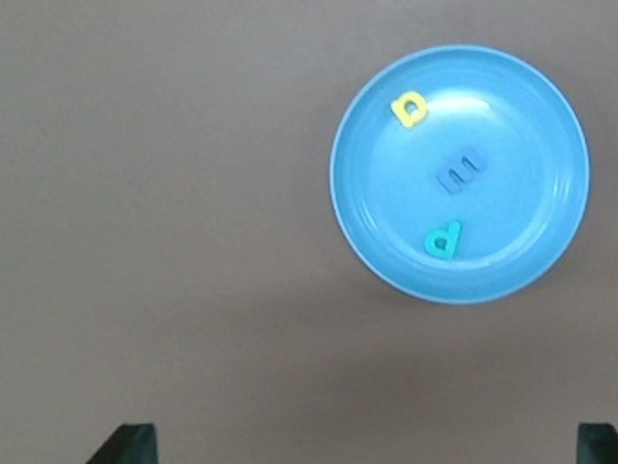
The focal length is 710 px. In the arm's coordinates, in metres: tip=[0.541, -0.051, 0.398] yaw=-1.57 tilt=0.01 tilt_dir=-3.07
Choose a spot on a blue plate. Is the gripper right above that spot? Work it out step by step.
Blue plate: at (459, 153)
Going straight down, the gripper lands at: (401, 201)
Gap right in the picture ≈ 0.046 m
Gap up in the picture ≈ 0.037 m
Picture right, in the arm's axes = (cos(yaw), sin(yaw)) = (cos(-1.57), sin(-1.57)) = (0.001, -1.000)
Picture up, in the arm's axes = (-sin(yaw), cos(yaw)) = (1.000, 0.001)
Move = gap right × picture right + gap up × picture up = 0.046 × (0.001, -1.000) + 0.037 × (1.000, 0.001) = (0.037, -0.046) m
New position = tip + move = (0.541, -0.051) + (0.037, -0.046) = (0.578, -0.097) m
Distance to move = √(0.037² + (-0.046)²) = 0.059 m
Lined up (within 0.02 m)? 0.059 ≥ 0.02, so no
